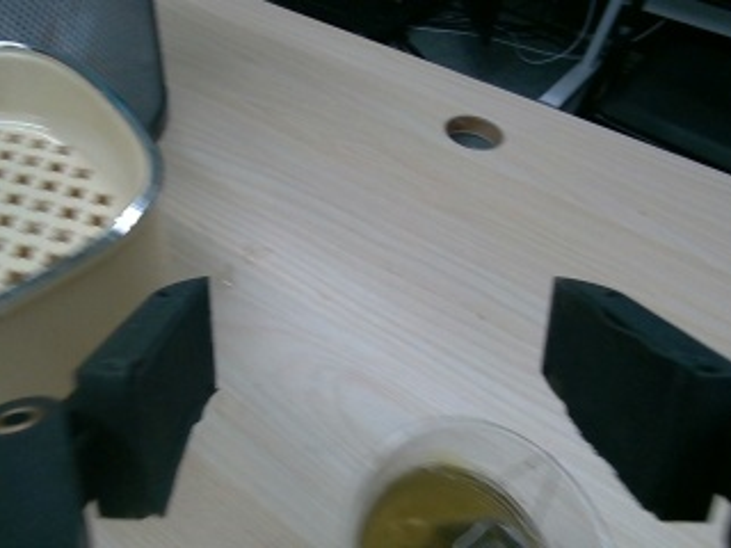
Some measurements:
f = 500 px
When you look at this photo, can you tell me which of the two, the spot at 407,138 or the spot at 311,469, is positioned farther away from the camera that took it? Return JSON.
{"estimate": "spot at 407,138"}
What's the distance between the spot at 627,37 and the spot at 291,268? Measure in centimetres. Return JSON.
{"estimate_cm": 95.5}
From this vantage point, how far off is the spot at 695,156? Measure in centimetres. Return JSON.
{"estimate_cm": 87.8}
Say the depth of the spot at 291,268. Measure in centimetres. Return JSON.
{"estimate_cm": 30.2}
